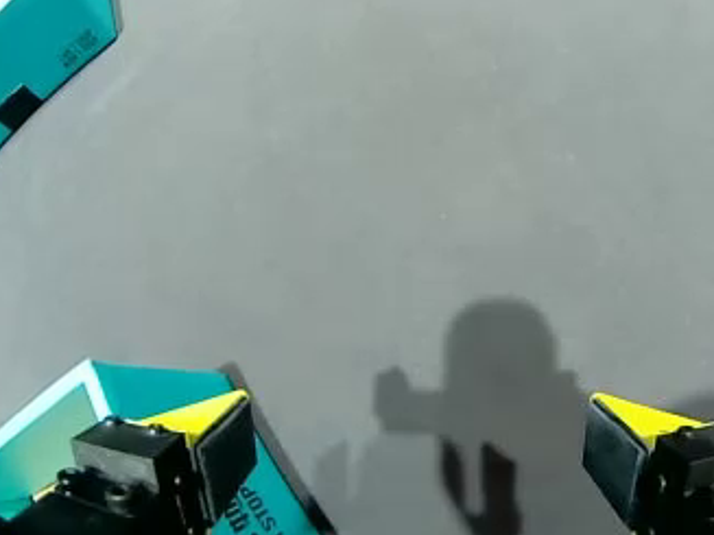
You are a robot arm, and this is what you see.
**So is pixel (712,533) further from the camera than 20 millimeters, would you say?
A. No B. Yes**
B

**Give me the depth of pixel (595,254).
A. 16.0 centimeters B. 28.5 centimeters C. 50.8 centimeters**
B

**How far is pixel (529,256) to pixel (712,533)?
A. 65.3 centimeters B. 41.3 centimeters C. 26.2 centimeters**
C

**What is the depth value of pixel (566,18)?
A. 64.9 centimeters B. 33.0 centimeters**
B

